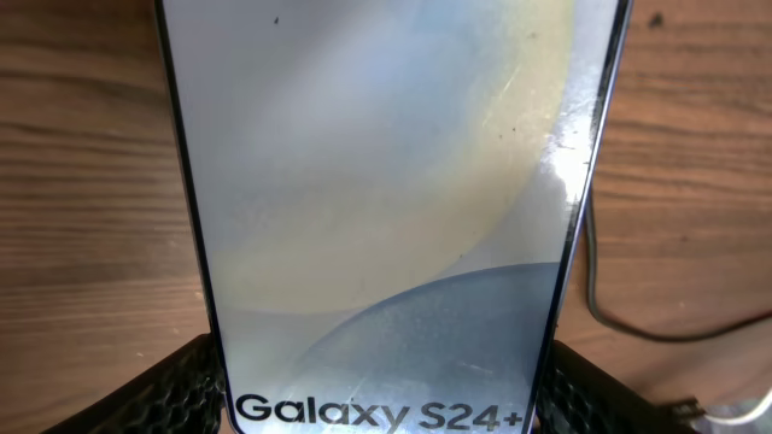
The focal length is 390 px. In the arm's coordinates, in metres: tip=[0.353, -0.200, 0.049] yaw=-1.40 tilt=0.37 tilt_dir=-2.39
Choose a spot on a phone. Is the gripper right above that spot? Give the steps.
Phone: at (390, 119)
Where the gripper would land: (383, 356)
Gap right in the picture ≈ 0.003 m
Gap up in the picture ≈ 0.058 m
Picture right, in the arm's axes = (cos(yaw), sin(yaw)) = (cos(-1.40), sin(-1.40)) = (0.170, -0.985)
Picture up, in the arm's axes = (-sin(yaw), cos(yaw)) = (0.985, 0.170)
Move = gap right × picture right + gap up × picture up = 0.003 × (0.170, -0.985) + 0.058 × (0.985, 0.170) = (0.058, 0.007) m
New position = tip + move = (0.353, -0.200) + (0.058, 0.007) = (0.411, -0.193) m
Distance to move = √(0.058² + 0.007²) = 0.058 m
Lined up (within 0.02 m)? 0.058 ≥ 0.02, so no
